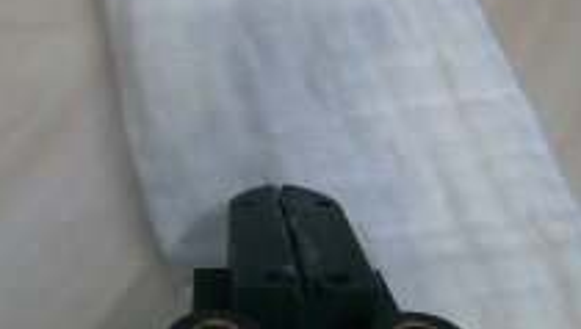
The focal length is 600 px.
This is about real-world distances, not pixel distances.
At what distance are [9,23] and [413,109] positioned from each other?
0.297ft

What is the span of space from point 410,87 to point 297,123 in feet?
0.080

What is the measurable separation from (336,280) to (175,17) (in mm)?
68

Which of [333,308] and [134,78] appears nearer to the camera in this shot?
[333,308]

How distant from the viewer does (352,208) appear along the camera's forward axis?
10.5cm

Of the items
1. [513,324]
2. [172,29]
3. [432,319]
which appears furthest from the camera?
[172,29]

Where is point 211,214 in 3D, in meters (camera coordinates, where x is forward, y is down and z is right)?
(0.099, 0.008, -0.013)

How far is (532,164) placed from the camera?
117 mm

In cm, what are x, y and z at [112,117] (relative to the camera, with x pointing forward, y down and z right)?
(12.4, -1.0, -3.8)

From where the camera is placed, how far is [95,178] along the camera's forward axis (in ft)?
0.393

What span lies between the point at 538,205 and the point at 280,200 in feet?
0.151

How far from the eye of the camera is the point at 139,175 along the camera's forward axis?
11.2cm

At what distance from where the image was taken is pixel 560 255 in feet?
0.341

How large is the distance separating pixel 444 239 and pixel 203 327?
4.9 cm

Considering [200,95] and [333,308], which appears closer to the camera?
[333,308]

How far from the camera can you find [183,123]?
10.9 centimetres

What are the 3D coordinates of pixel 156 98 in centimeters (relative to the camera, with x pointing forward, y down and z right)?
(11.1, -1.2, -2.5)

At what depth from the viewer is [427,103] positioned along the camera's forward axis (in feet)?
0.389

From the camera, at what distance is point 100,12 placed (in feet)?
0.451

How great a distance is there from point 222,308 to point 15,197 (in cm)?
5.8

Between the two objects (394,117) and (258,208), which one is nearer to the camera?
(258,208)

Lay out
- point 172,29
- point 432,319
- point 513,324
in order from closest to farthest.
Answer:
point 432,319 → point 513,324 → point 172,29

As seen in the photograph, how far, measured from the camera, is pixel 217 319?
72mm
